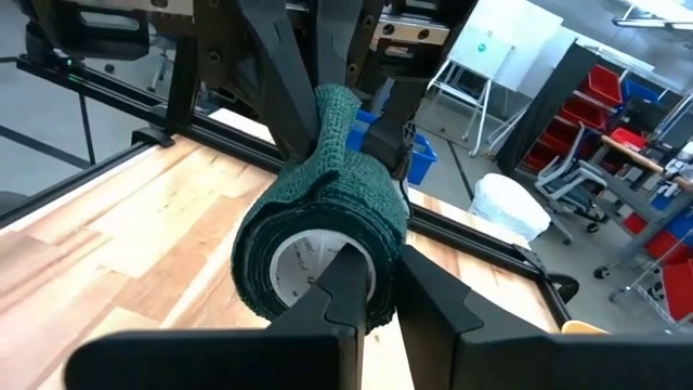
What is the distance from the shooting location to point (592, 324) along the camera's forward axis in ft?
7.166

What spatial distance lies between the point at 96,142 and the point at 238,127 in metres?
1.589

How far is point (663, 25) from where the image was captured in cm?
387.6

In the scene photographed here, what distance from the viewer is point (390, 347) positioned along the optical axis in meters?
0.402

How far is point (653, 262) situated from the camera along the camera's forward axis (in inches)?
100.89

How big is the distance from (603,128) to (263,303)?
14.644 feet

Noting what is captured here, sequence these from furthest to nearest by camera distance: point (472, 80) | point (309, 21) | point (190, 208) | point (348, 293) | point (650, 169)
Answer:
1. point (472, 80)
2. point (650, 169)
3. point (190, 208)
4. point (309, 21)
5. point (348, 293)

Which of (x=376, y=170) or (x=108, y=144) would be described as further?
(x=108, y=144)

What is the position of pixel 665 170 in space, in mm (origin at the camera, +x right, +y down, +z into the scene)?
(2337, -193, 2553)

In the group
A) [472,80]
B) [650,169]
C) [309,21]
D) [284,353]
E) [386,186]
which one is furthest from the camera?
[472,80]

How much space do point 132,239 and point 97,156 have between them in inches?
67.07

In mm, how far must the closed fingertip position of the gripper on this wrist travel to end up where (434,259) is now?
509

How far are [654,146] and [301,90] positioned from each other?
416.2 centimetres

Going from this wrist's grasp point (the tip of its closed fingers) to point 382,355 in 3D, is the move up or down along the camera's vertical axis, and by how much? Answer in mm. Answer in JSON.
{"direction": "down", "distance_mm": 159}

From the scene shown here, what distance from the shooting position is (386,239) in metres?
0.090

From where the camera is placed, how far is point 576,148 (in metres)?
3.155

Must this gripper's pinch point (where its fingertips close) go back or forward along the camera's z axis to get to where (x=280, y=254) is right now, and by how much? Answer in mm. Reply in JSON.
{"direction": "back", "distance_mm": 19}

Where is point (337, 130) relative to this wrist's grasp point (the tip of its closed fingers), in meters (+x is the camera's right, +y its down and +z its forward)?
(-0.014, -0.040, 0.003)

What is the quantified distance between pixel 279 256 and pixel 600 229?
15.060 feet

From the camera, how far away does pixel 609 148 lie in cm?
341.3

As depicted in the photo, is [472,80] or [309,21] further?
[472,80]

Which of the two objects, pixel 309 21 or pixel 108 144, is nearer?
pixel 309 21

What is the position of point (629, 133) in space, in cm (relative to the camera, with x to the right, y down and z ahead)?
(271.1, -60.8, 333.8)

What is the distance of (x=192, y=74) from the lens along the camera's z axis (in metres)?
0.558

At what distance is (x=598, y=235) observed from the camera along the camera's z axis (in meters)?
3.635

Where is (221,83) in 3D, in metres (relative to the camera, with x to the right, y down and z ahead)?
(-0.056, -0.049, 0.152)

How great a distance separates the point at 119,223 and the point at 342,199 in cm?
40.7
